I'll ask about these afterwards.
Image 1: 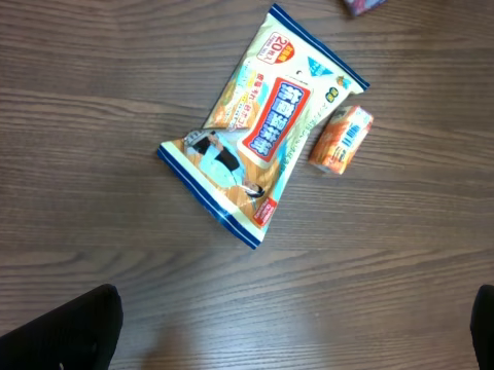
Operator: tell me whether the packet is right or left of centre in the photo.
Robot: Right
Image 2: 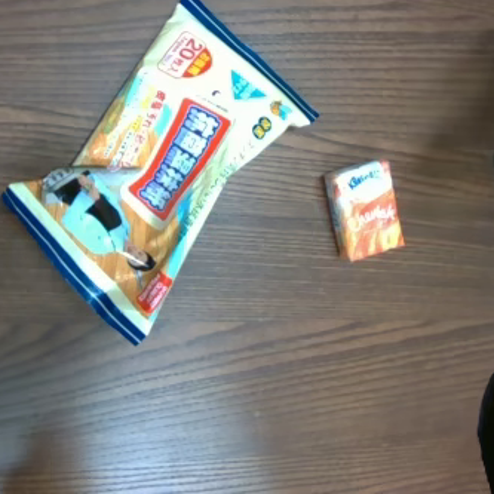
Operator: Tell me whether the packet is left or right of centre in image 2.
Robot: Right
